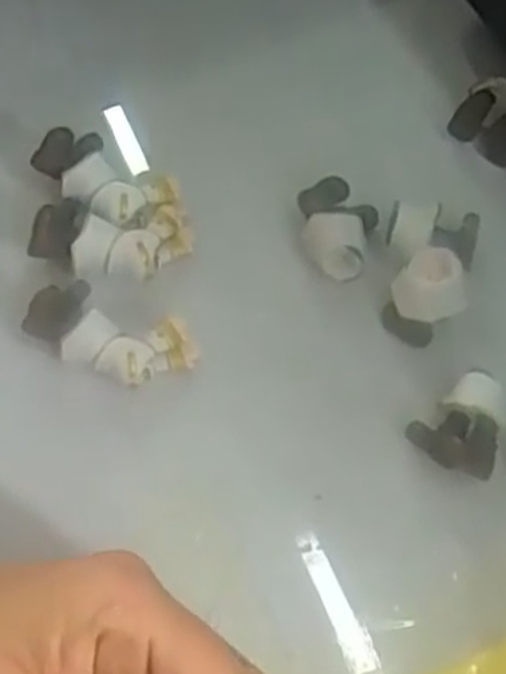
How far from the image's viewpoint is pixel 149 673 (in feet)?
0.667

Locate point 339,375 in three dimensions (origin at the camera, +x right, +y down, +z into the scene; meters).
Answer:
(0.027, 0.012, 0.300)

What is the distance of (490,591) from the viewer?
0.888 ft

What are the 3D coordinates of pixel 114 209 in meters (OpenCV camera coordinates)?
(-0.045, -0.042, 0.295)

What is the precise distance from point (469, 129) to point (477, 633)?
0.167 metres

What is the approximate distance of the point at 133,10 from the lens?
38.6 cm

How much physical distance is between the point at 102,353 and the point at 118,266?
0.033 metres

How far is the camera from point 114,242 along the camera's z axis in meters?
0.292

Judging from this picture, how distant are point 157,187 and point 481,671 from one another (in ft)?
0.566

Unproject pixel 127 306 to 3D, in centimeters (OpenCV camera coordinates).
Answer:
(-4.0, -1.0, 29.2)

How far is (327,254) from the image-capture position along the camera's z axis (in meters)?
0.295

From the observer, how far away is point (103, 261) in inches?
11.46

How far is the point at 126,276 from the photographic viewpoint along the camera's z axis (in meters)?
0.294

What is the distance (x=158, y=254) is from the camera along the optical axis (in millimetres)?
297

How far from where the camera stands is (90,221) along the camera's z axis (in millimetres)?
291
